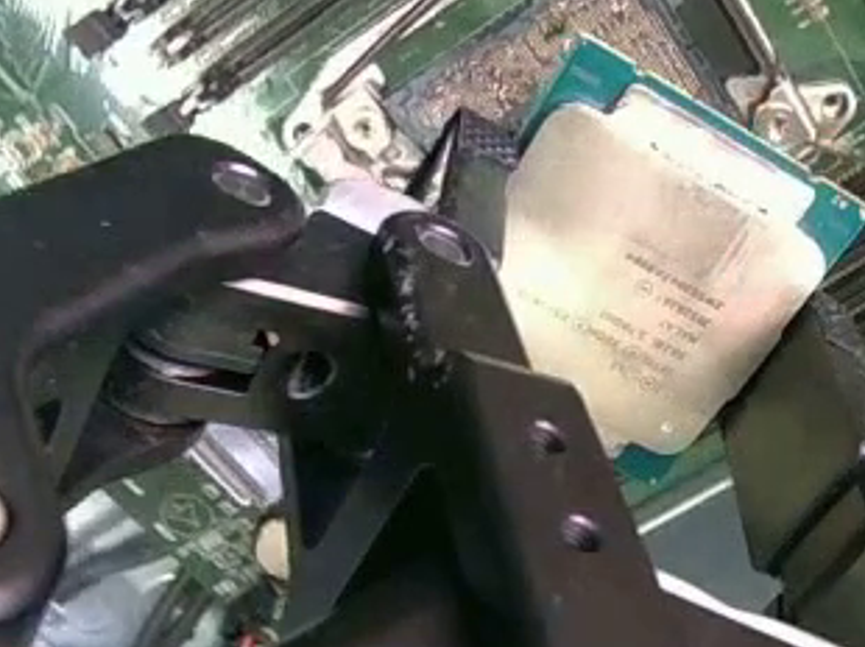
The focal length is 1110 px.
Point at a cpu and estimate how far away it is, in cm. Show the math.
Location: (668, 291)
Edge pixels: (512, 151), (766, 356)
Size in the image = √((766 − 512)² + (356 − 151)²) = 326 px
True size ≈ 4.5 cm
Depth = focal length × true size ÷ size in the image = 1110 × 4.5 ÷ 326 = 15.3 cm
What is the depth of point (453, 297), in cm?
10.6
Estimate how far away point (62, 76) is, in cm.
22.2
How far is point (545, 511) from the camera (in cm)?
8.0
